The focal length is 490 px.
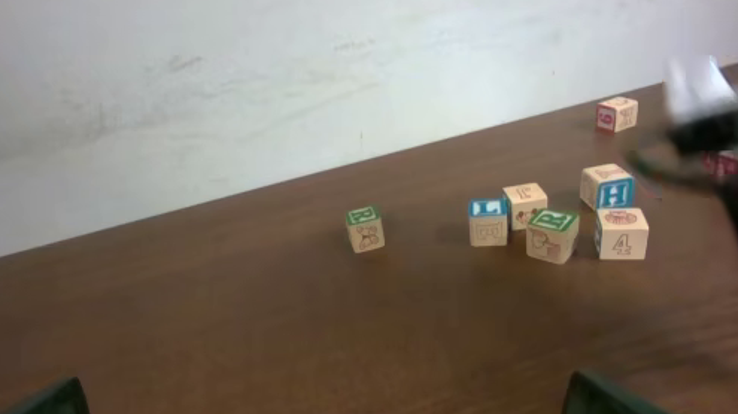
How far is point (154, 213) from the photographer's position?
599 millimetres

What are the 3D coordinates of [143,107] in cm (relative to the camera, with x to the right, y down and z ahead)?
(-26.0, -11.5, 54.4)

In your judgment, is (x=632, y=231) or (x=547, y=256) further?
(x=547, y=256)

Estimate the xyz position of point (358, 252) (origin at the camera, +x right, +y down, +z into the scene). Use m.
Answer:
(-0.011, 0.043, 0.452)

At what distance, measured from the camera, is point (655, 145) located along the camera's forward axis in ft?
1.790

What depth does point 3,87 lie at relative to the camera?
0.496 meters

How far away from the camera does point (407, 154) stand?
638mm

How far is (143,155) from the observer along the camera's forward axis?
56.6 cm

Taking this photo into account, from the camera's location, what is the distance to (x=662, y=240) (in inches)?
15.69

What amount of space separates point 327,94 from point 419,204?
0.187m

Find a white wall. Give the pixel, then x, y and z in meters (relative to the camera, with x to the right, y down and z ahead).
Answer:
(224, 63), at (-0.166, -0.164, 0.548)

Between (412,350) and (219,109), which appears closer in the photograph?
(412,350)

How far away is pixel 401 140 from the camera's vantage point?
646mm

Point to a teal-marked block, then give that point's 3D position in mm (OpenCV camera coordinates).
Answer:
(488,225), at (100, 16, 421)

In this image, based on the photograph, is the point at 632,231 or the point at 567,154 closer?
the point at 632,231

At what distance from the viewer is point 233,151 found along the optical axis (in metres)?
0.592

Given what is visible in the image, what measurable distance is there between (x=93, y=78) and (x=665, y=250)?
1.888ft

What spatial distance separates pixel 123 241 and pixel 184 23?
261mm

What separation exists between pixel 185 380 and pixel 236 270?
13.7cm
